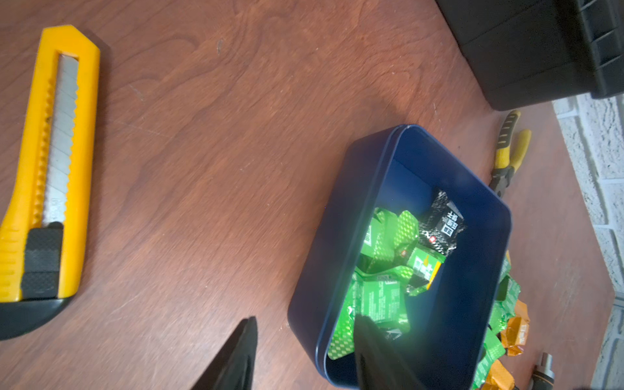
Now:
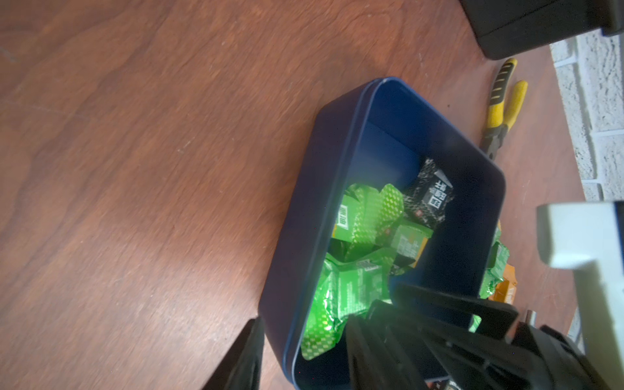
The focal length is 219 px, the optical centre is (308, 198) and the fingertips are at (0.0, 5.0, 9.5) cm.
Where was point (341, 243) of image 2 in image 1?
[364, 258]
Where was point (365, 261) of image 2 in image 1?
[385, 276]
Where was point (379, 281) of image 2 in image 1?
[397, 295]
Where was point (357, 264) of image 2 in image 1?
[378, 278]
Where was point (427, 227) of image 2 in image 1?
[440, 253]
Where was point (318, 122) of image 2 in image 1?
[348, 154]
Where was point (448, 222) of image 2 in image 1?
[458, 250]
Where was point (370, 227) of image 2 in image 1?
[389, 246]
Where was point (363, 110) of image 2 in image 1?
[390, 150]
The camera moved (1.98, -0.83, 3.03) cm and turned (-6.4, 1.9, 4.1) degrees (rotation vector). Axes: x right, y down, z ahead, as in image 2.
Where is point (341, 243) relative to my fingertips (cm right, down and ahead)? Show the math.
In image 1: (364, 258)
Lens distortion: small
Corrected for the turn = (364, 258) rotated by (6.4, -1.9, -4.1) degrees = (358, 228)
Parallax in x = 358 − 341 = 17 px
Pixels from centre = 358 − 308 = 50 px
Depth = (focal length × move right − pixels from centre × move ahead) / parallax = (219 × 1.98 − 50 × 3.03) / 17 = (433.62 − 151.5) / 17 = 282.12 / 17 = 16.6 cm
Right of the camera ≈ 2.5 cm
Down from the camera ≈ 3.2 cm
Offset = (right, down, depth) − fingertips = (2.5, 3.2, 16.6) − (0.0, 5.0, 9.5) = (2.5, -1.8, 7.1) cm
Between the fingers? no
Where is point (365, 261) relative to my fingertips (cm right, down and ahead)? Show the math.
In image 1: (385, 276)
Lens distortion: small, but non-square pixels can throw off triangulation
Depth by eye ≈ 17.4 cm
Right of the camera ≈ 4.6 cm
Down from the camera ≈ 4.7 cm
Offset = (right, down, depth) − fingertips = (4.6, 4.7, 17.4) − (0.0, 5.0, 9.5) = (4.6, -0.3, 7.9) cm
Between the fingers? no
